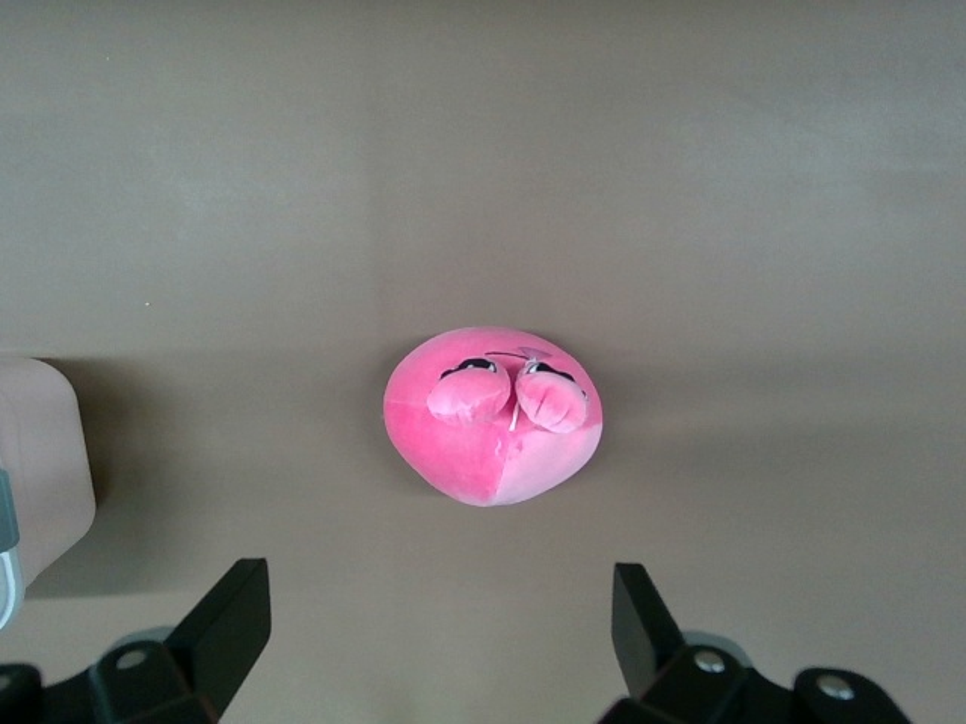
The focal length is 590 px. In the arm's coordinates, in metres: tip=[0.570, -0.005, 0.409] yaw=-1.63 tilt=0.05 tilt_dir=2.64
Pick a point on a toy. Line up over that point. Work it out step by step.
Toy: pixel (450, 414)
Going straight down, the gripper lands at: (473, 403)
Offset right in the picture ≈ -0.015 m
Offset up in the picture ≈ -0.009 m
Picture right, in the arm's axes = (cos(yaw), sin(yaw)) = (cos(-1.63), sin(-1.63)) = (-0.059, -0.998)
Picture up, in the arm's axes = (-sin(yaw), cos(yaw)) = (0.998, -0.059)
Move = offset right · picture right + offset up · picture up = -0.015 · (-0.059, -0.998) + (-0.009) · (0.998, -0.059) = (-0.008, 0.016) m
New position = tip + move = (0.570, -0.005) + (-0.008, 0.016) = (0.562, 0.011) m
Distance to move = √((-0.008)² + 0.016²) = 0.018 m
Lined up already (within 0.02 m)? 0.018 < 0.02, so yes
